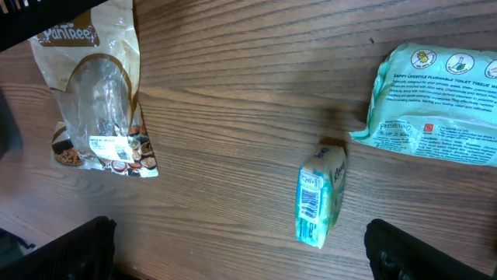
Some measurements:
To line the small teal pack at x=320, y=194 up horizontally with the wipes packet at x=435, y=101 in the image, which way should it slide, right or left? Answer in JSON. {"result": "right"}
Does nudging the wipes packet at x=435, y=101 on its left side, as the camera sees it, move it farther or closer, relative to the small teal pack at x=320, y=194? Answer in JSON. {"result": "farther"}
